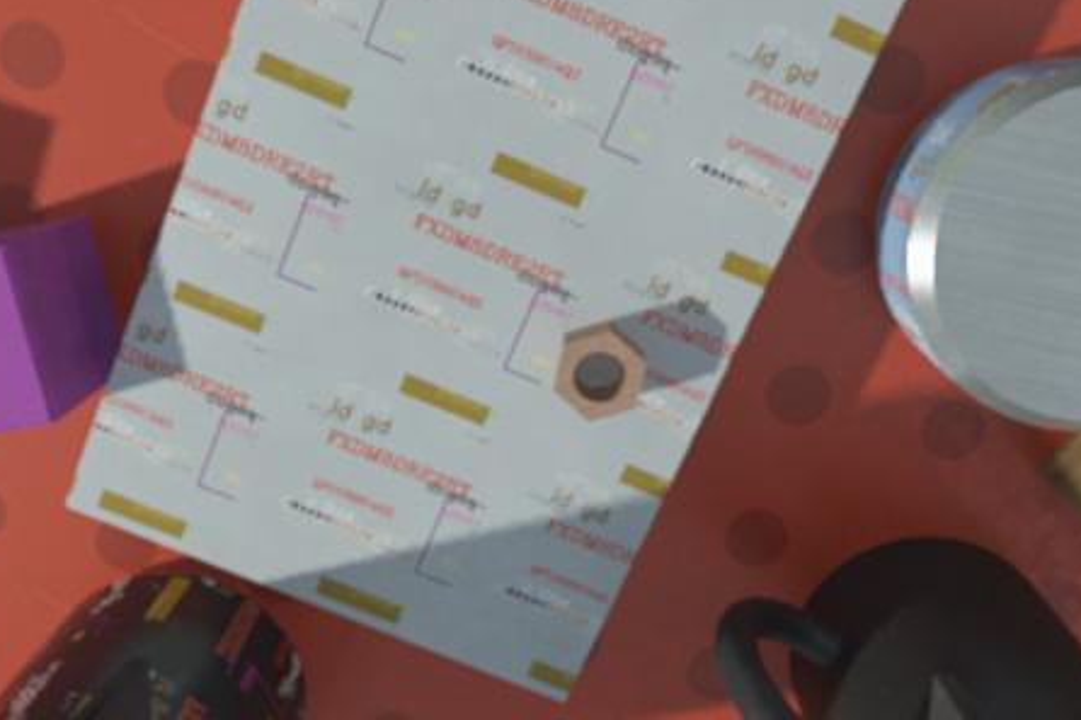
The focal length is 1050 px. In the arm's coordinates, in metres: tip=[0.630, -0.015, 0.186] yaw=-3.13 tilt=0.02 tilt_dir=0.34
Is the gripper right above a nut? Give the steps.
Nut: at (609, 396)
Spot straight below the gripper: (555, 396)
Error right in the image ≈ 0.012 m
Error up in the image ≈ 0.003 m
Image right, in the arm's axes = (cos(yaw), sin(yaw)) = (cos(-3.13), sin(-3.13)) = (-1.000, -0.012)
Image up, in the arm's axes = (-sin(yaw), cos(yaw)) = (0.012, -1.000)
Move = error right * image right + error up * image up = 0.012 * (-1.000, -0.012) + 0.003 * (0.012, -1.000) = (-0.012, -0.003) m
Goal = tip + move = (0.630, -0.015) + (-0.012, -0.003) = (0.618, -0.018) m
Length of the move = sqrt((-0.012)^2 + (-0.003)^2) = 0.012 m
Lined up (within 0.02 m)? 0.012 < 0.02, so yes
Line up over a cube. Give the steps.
Cube: at (18, 328)
Spot straight below the gripper: (555, 396)
Error right in the image ≈ -0.121 m
Error up in the image ≈ 0.018 m
Image right, in the arm's axes = (cos(yaw), sin(yaw)) = (cos(-3.13), sin(-3.13)) = (-1.000, -0.012)
Image up, in the arm's axes = (-sin(yaw), cos(yaw)) = (0.012, -1.000)
Move = error right * image right + error up * image up = -0.121 * (-1.000, -0.012) + 0.018 * (0.012, -1.000) = (0.121, -0.017) m
Goal = tip + move = (0.630, -0.015) + (0.121, -0.017) = (0.751, -0.032) m
Length of the move = sqrt(0.121^2 + (-0.017)^2) = 0.122 m
Already lined up (within 0.02 m)? 0.122 >= 0.02, so no
